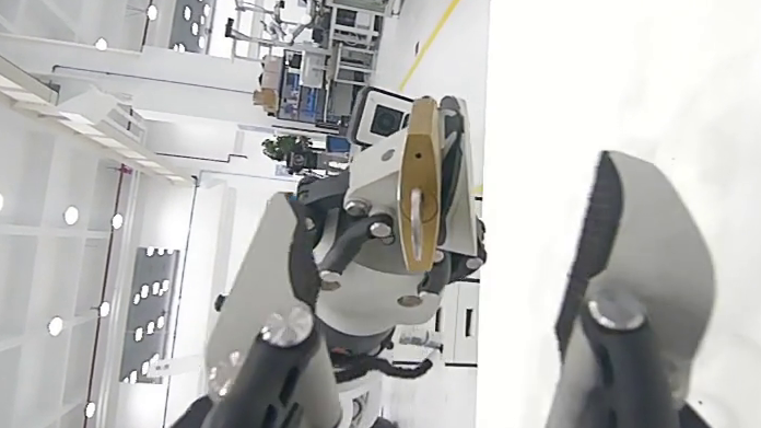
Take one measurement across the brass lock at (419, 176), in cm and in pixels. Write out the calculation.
True size ~ 5.7 cm
Edges: (419, 100), (419, 272)
Size in the image = 272 - 100 = 172 px
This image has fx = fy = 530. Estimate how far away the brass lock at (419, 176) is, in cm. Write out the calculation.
Depth = focal length * true size / size in the image = 530 * 5.7 / 172 = 17.6 cm
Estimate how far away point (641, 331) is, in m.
0.081
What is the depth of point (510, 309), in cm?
52.3
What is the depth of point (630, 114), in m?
0.348
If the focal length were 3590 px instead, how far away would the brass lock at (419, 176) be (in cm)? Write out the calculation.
Depth = focal length * true size / size in the image = 3590 * 5.7 / 172 = 119.0 cm
